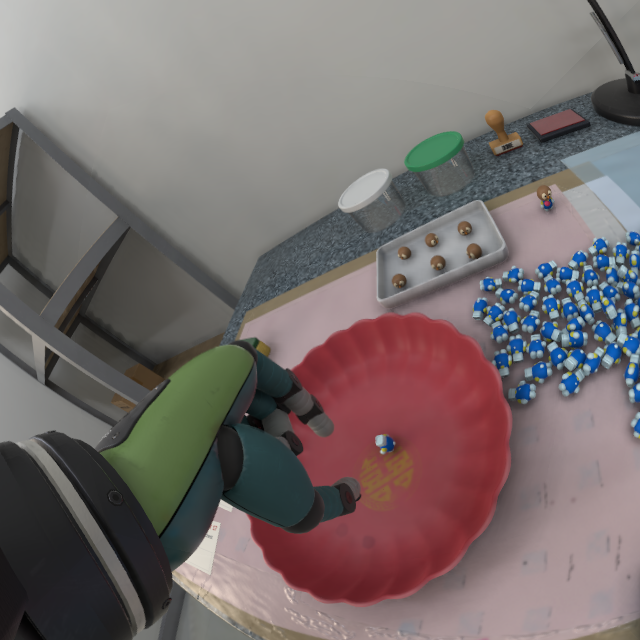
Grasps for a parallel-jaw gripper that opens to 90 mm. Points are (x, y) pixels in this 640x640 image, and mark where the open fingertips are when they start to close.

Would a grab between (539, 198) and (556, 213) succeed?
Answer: Yes

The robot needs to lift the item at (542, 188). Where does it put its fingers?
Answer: [[534, 197], [563, 214]]

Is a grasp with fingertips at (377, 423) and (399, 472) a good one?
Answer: Yes

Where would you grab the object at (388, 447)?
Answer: [[373, 450], [407, 440]]

